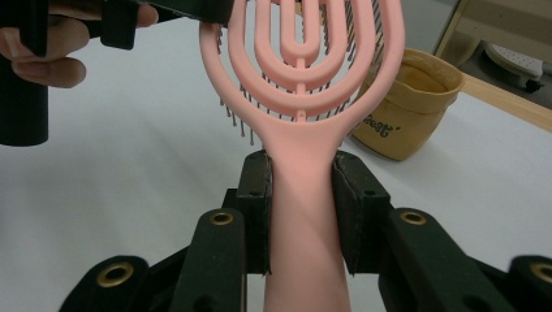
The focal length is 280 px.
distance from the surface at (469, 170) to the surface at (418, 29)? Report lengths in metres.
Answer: 1.299 m
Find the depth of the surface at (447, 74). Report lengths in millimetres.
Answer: 246 mm
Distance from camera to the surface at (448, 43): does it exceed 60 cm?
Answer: Yes
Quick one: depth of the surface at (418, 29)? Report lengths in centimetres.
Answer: 130.8 cm
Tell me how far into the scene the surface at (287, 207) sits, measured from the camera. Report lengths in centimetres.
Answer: 7.5 cm
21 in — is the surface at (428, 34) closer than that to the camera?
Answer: No
